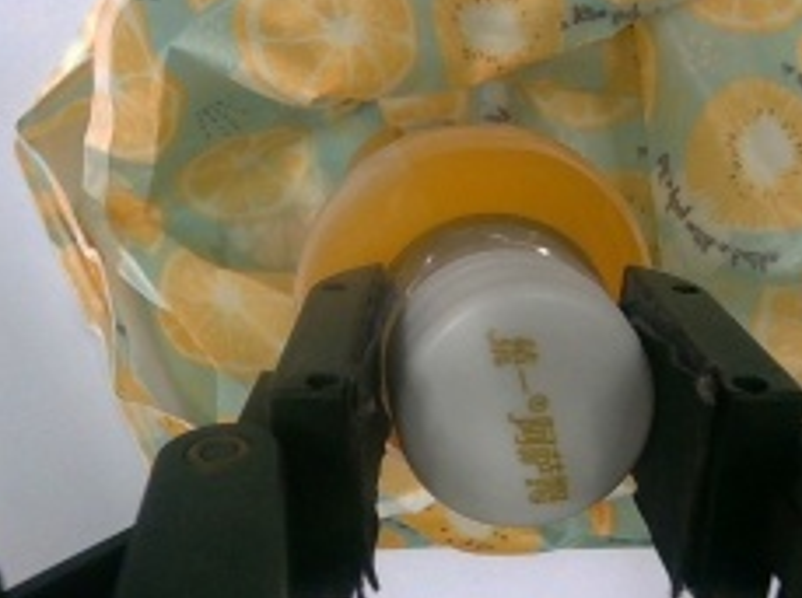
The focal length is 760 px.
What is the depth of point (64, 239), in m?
0.27
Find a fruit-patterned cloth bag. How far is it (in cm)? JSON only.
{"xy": [719, 26], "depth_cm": 23.1}
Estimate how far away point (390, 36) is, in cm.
19.7
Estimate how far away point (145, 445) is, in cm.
28.7
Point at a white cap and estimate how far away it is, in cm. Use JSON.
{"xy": [516, 368], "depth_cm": 8.6}
